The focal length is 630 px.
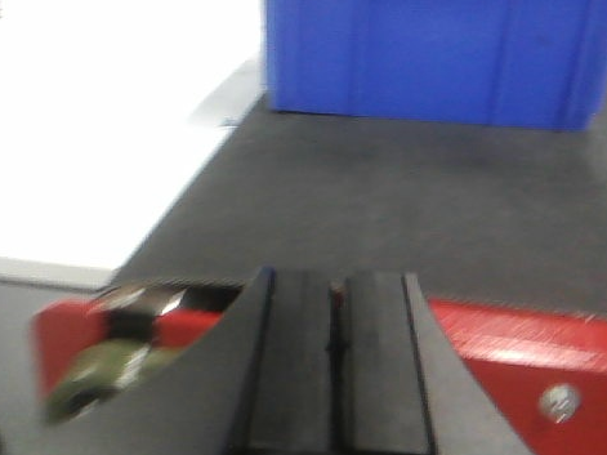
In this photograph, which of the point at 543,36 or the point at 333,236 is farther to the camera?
the point at 543,36

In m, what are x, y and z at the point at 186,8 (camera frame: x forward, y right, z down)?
(1.190, -0.224, -0.417)

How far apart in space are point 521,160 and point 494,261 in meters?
0.176

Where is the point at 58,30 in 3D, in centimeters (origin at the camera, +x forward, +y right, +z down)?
(100.3, -38.8, -31.3)

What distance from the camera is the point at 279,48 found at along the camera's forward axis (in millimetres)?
592

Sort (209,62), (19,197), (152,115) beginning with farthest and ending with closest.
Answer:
(209,62)
(152,115)
(19,197)

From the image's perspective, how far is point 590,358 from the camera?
306mm

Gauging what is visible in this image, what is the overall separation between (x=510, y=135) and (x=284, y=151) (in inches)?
8.59

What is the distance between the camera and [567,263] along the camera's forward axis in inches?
15.78

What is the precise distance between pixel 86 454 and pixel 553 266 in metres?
0.376

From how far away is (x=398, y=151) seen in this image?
1.808ft

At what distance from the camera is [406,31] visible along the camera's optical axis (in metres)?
0.570

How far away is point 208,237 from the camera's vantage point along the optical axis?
41.8cm

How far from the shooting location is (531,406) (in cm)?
30.8

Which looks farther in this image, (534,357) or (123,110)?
(123,110)

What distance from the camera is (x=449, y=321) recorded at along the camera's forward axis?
0.319 m

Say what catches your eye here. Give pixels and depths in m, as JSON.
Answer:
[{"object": "white table", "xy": [67, 115], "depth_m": 0.684}]

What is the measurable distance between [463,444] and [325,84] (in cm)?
55.9
